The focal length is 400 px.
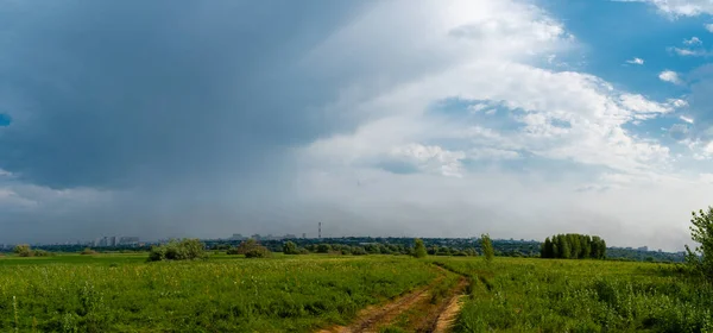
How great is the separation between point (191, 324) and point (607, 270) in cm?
5816

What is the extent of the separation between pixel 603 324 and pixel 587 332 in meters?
2.52

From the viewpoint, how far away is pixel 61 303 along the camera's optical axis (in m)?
16.9

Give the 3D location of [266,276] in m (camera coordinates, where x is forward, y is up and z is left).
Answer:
(26.48, -7.33, 5.98)

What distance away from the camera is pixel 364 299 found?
2395 centimetres

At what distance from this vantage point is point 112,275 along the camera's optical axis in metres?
25.9

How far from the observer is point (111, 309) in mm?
16750

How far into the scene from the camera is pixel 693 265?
2206 centimetres

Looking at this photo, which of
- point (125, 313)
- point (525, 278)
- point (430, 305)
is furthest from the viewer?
point (525, 278)

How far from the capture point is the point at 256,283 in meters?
23.6

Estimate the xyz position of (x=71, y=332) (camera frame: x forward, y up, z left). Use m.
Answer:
(14.74, -6.15, 10.56)

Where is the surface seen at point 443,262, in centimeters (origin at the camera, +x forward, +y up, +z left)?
(6325, -1523, -1391)

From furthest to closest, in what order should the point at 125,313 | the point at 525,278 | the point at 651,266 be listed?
the point at 651,266 > the point at 525,278 > the point at 125,313

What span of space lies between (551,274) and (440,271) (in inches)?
544

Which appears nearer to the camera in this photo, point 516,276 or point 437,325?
point 437,325

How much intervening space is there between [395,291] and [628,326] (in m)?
15.0

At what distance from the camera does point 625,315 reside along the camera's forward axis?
57.4 feet

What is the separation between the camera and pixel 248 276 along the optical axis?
26219 mm

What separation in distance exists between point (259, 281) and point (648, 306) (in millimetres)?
20155

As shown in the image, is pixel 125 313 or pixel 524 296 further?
pixel 524 296

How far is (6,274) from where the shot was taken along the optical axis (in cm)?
2798

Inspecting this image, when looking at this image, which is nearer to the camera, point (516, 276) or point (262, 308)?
point (262, 308)

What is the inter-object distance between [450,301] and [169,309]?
17141 millimetres
